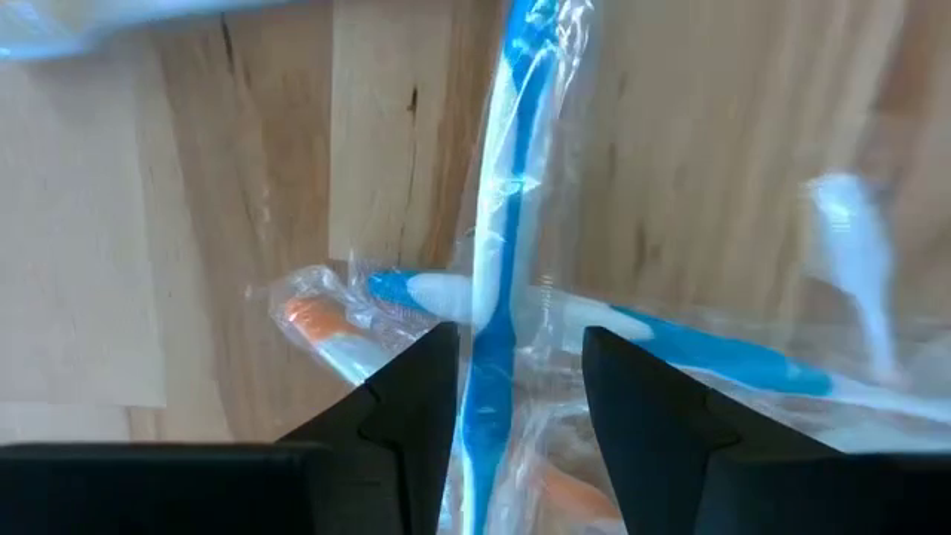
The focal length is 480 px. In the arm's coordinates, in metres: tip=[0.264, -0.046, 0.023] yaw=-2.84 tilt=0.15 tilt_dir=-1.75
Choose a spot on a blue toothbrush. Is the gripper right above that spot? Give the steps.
Blue toothbrush: at (498, 283)
Where the gripper would land: (520, 350)
Gap right in the image ≈ -0.005 m
Gap up in the image ≈ 0.016 m
Image right, in the arm's axes = (cos(yaw), sin(yaw)) = (cos(-2.84), sin(-2.84)) = (-0.955, -0.297)
Image up, in the arm's axes = (-sin(yaw), cos(yaw)) = (0.297, -0.955)
Move = gap right × image right + gap up × image up = -0.005 × (-0.955, -0.297) + 0.016 × (0.297, -0.955) = (0.010, -0.014) m
New position = tip + move = (0.264, -0.046) + (0.010, -0.014) = (0.274, -0.060) m
Length of the move = √(0.010² + (-0.014)²) = 0.017 m
Lined up (within 0.02 m)? 0.017 < 0.02, so yes
